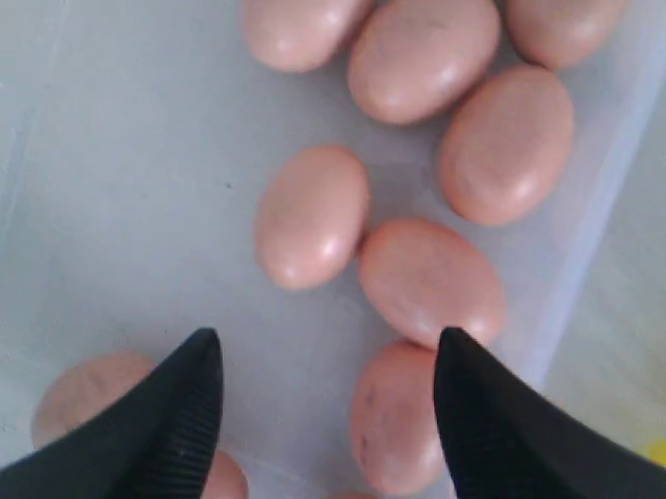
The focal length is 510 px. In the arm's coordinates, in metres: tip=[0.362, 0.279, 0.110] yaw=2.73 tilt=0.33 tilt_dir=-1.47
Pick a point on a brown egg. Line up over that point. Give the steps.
Brown egg: pixel (505, 150)
Where the gripper would land: (359, 297)
Offset right in the picture ≈ 0.049 m
Offset up in the picture ≈ 0.055 m
Picture right, in the arm's axes = (cos(yaw), sin(yaw)) = (cos(2.73), sin(2.73)) = (-0.916, 0.400)
Picture up, in the arm's axes = (-sin(yaw), cos(yaw)) = (-0.400, -0.916)
Move = offset right * picture right + offset up * picture up = 0.049 * (-0.916, 0.400) + 0.055 * (-0.400, -0.916) = (-0.067, -0.031) m
New position = tip + move = (0.362, 0.279) + (-0.067, -0.031) = (0.295, 0.248) m
Length of the move = sqrt((-0.067)^2 + (-0.031)^2) = 0.074 m
Lined up before the move (within 0.02 m)? 0.074 >= 0.02, so no
